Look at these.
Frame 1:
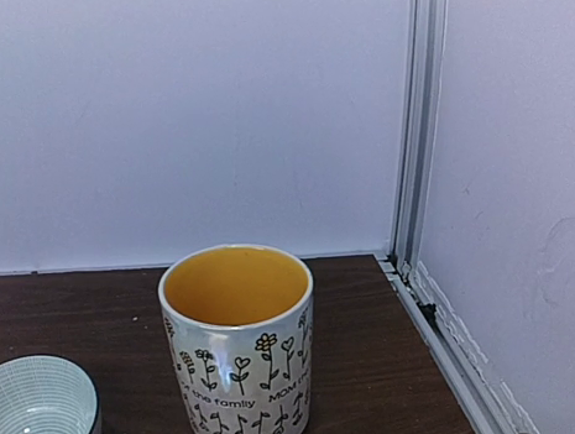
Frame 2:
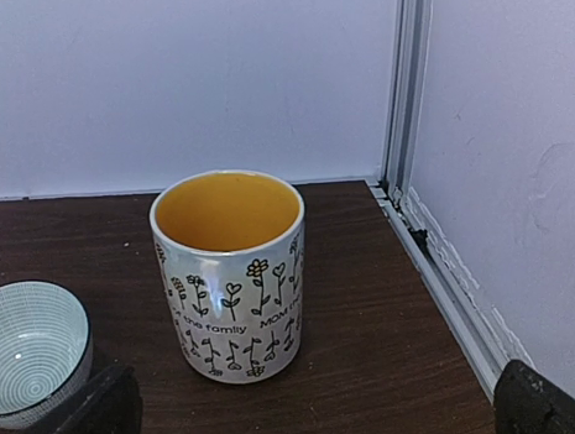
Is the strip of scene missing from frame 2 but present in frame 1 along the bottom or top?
top

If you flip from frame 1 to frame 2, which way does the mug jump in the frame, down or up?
up

